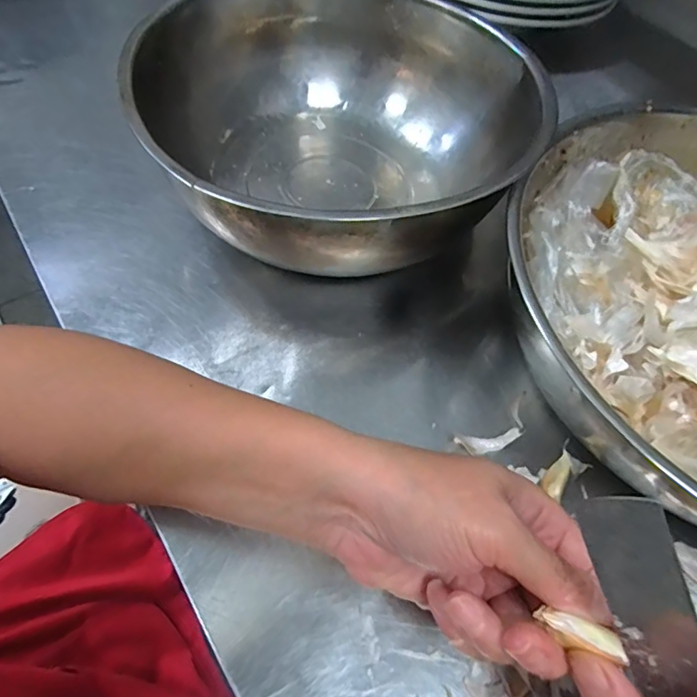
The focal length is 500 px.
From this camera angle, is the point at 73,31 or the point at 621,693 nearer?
the point at 621,693

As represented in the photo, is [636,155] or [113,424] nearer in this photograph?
[113,424]

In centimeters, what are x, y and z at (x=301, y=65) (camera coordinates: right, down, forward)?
(-4.3, -25.3, 43.5)

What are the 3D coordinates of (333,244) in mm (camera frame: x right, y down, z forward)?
(-9, -61, 291)

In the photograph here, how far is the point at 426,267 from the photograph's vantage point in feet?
1.280

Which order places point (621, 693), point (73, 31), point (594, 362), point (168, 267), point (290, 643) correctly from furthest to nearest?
1. point (73, 31)
2. point (168, 267)
3. point (594, 362)
4. point (290, 643)
5. point (621, 693)

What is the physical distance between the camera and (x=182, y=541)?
0.257m

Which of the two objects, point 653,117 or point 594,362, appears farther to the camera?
point 653,117

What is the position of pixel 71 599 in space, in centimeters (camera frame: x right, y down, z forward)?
(-28.2, 25.5, 49.1)

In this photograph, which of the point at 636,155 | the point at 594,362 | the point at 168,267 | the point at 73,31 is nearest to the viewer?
the point at 594,362

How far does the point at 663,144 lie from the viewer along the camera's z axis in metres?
0.395

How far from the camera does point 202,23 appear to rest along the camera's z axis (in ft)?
1.223

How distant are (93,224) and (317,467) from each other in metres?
0.282

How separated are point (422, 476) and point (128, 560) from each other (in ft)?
1.641

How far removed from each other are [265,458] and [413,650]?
126 mm

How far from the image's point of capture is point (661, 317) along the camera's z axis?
29.5 cm

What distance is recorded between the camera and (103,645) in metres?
0.490

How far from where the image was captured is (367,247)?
0.966ft

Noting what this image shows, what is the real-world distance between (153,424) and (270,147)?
0.304 meters

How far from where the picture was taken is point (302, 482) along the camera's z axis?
8.33 inches

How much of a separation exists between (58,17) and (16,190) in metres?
0.319

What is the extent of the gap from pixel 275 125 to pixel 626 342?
0.336 meters

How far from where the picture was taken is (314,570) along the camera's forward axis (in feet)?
0.864
